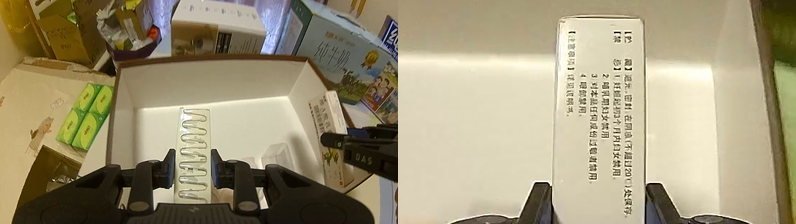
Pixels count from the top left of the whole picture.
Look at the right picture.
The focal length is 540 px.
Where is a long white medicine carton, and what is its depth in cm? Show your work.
Pixel: (600, 138)
Edges: (551, 180), (645, 181)
Size in the image = sqrt((645 - 551)^2 + (181 - 180)^2) = 94 px
Physical size: about 2.2 cm
Distance from the camera = focal length * physical size / size in the image = 540 * 2.2 / 94 = 12.6 cm
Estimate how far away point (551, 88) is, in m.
0.35
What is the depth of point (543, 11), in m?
0.33
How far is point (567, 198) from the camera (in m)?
0.12
